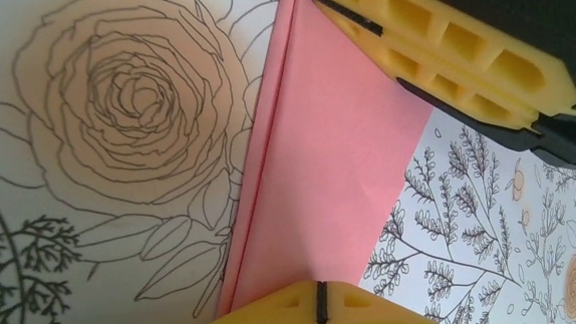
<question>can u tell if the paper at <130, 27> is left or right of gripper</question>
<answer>That's left.</answer>
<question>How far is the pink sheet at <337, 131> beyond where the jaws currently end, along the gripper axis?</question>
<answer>Roughly 25 millimeters.</answer>
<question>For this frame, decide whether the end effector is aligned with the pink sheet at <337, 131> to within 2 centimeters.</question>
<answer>No.</answer>
